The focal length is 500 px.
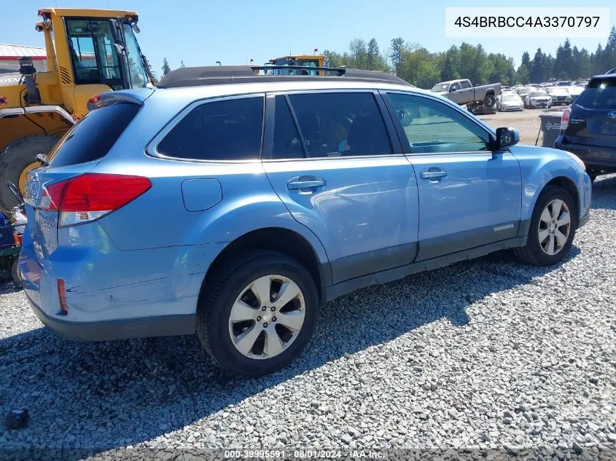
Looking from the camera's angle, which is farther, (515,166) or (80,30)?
(80,30)

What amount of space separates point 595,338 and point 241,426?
2.51 m

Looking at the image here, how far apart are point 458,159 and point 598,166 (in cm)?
491

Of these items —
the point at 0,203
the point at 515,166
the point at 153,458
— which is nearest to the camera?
the point at 153,458

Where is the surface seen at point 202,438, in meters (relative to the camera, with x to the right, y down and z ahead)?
(-0.56, 1.10, 2.61)

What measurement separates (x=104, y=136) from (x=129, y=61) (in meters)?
5.48

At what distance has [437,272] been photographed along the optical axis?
191 inches

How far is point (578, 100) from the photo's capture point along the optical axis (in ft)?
26.5

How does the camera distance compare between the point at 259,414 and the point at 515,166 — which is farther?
the point at 515,166

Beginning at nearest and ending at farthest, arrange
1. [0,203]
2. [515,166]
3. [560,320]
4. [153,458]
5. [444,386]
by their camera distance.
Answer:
[153,458], [444,386], [560,320], [515,166], [0,203]

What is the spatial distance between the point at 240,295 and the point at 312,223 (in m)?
0.65

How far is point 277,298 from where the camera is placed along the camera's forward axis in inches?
122

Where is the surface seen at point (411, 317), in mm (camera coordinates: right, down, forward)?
(812, 681, 3895)

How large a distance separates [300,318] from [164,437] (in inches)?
41.8

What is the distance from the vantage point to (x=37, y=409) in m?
2.88

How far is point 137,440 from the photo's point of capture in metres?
2.59

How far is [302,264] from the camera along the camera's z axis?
3.37m

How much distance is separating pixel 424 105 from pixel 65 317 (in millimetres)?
3067

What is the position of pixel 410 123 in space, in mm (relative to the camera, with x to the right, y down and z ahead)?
(819, -860, 3984)

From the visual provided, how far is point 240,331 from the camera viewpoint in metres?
3.06

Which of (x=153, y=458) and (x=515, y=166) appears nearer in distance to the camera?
(x=153, y=458)

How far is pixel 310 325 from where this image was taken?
328 centimetres

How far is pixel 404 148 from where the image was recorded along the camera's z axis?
377cm
